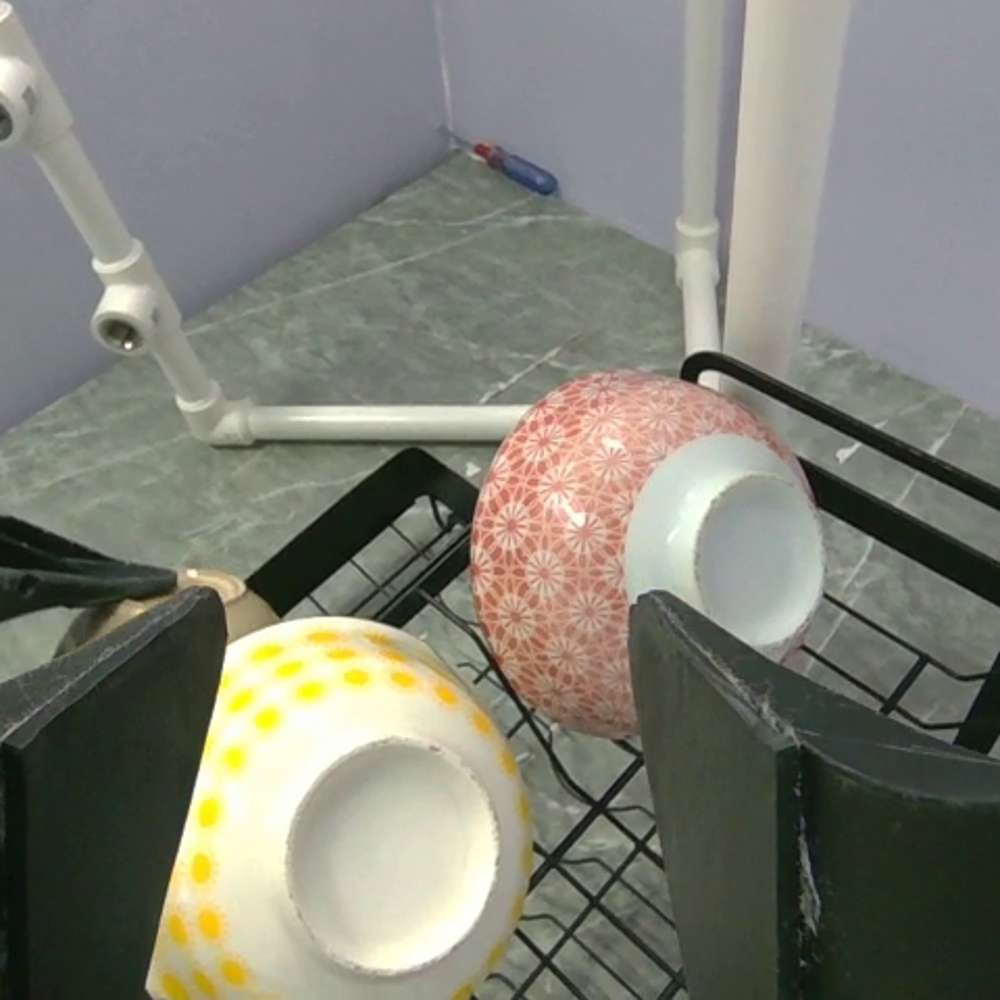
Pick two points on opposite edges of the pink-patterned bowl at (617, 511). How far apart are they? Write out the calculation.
Physical span ~ 10.2 cm
Edge pixels: (481, 620), (794, 457)
Apparent span = sqrt((794 - 481)**2 + (620 - 457)**2) = 353 px
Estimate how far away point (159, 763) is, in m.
0.12
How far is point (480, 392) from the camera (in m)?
0.69
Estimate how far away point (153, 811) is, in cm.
11.6
